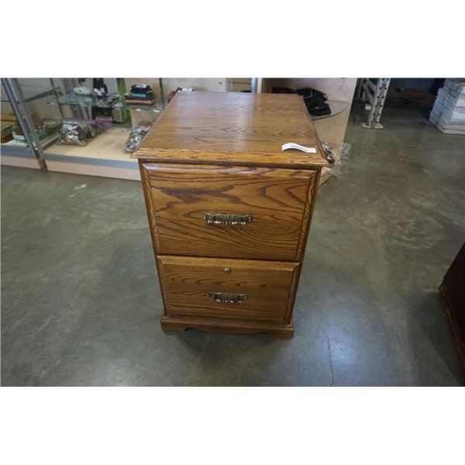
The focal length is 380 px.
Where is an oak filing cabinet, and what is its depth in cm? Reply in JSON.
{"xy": [230, 208], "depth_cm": 104.4}
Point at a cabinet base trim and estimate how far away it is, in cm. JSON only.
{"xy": [228, 326], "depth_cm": 138.1}
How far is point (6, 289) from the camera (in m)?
1.614
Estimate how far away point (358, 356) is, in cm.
138.5
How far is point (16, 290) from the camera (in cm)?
161.1
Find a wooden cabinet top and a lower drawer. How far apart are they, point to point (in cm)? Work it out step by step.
Wooden cabinet top: pixel (232, 130), depth ≈ 109.4 cm
Lower drawer: pixel (229, 288), depth ≈ 125.0 cm
Gap in the image plane ≈ 47.9 cm
Depth gap = 125.0 − 109.4 = 15.6 cm
Straight-line distance = √(gap in the image plane² + depth gap²) = √(47.9² + 15.6²) = 50.4 cm
